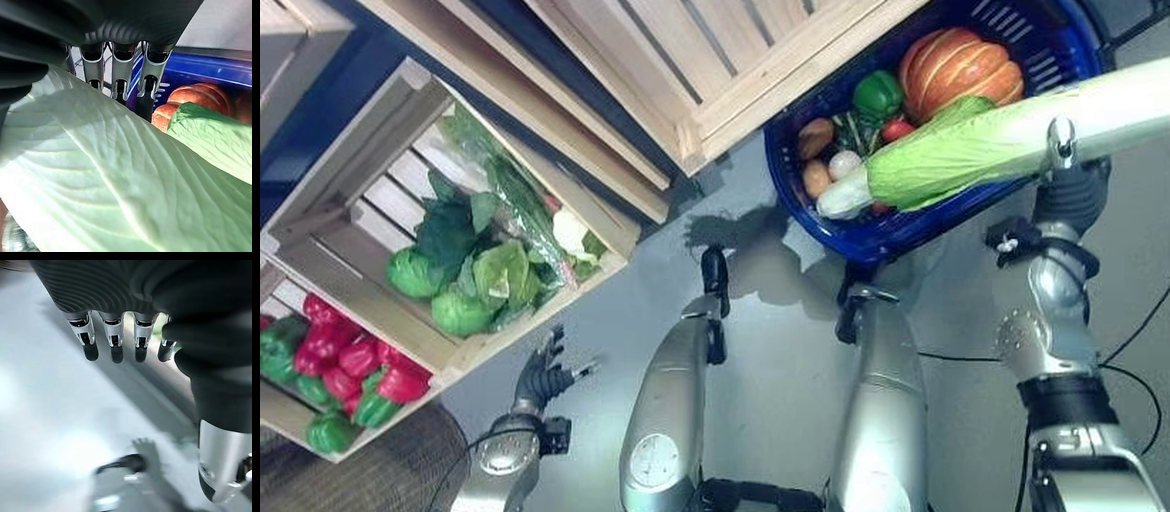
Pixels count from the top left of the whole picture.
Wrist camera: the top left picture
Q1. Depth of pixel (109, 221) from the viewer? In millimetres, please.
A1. 60

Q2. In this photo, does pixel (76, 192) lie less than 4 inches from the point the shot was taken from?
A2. yes

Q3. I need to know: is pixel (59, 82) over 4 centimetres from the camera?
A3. yes

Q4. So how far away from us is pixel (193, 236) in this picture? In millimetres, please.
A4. 59

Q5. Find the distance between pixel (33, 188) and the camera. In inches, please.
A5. 2.6

